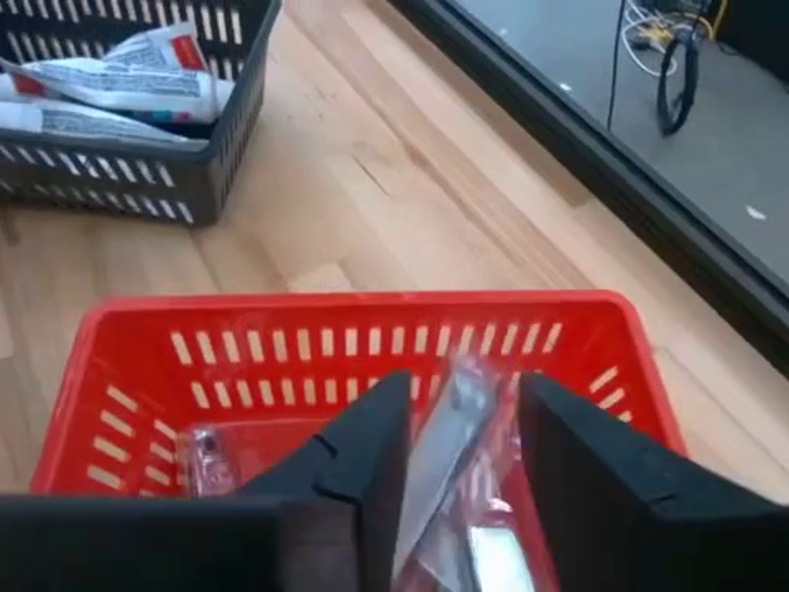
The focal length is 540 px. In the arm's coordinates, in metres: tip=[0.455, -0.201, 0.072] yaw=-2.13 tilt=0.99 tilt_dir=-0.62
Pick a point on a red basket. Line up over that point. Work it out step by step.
Red basket: at (349, 321)
Going straight down, the gripper lands at: (433, 500)
Gap right in the image ≈ -0.029 m
Gap up in the image ≈ 0.035 m
Image right, in the arm's axes = (cos(yaw), sin(yaw)) = (cos(-2.13), sin(-2.13)) = (-0.531, -0.848)
Image up, in the arm's axes = (-sin(yaw), cos(yaw)) = (0.848, -0.531)
Move = gap right × image right + gap up × image up = -0.029 × (-0.531, -0.848) + 0.035 × (0.848, -0.531) = (0.045, 0.006) m
Goal = tip + move = (0.455, -0.201) + (0.045, 0.006) = (0.500, -0.195) m
Length of the move = √(0.045² + 0.006²) = 0.045 m
Lined up to begin with (within 0.02 m)? 0.045 ≥ 0.02, so no
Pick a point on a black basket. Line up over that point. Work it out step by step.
Black basket: at (69, 171)
Going straight down, the gripper lands at: (433, 500)
Gap right in the image ≈ -0.135 m
Gap up in the image ≈ 0.101 m
Image right, in the arm's axes = (cos(yaw), sin(yaw)) = (cos(-2.13), sin(-2.13)) = (-0.531, -0.848)
Image up, in the arm's axes = (-sin(yaw), cos(yaw)) = (0.848, -0.531)
Move = gap right × image right + gap up × image up = -0.135 × (-0.531, -0.848) + 0.101 × (0.848, -0.531) = (0.157, 0.061) m
Goal = tip + move = (0.455, -0.201) + (0.157, 0.061) = (0.612, -0.140) m
Length of the move = √(0.157² + 0.061²) = 0.168 m
Lined up to begin with (within 0.02 m)? 0.168 ≥ 0.02, so no
